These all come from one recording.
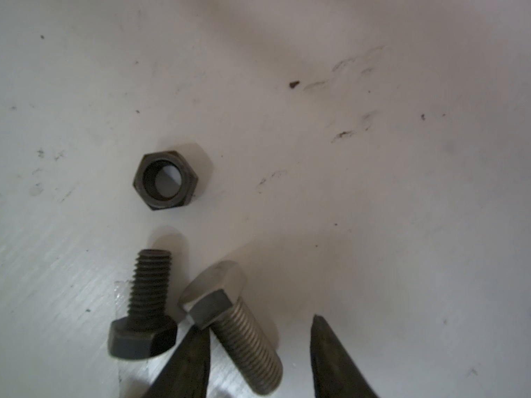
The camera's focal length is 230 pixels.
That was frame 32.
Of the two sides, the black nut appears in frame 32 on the left.
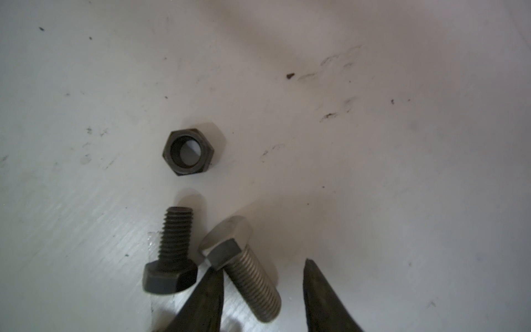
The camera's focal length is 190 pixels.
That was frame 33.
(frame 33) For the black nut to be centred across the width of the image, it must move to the right.
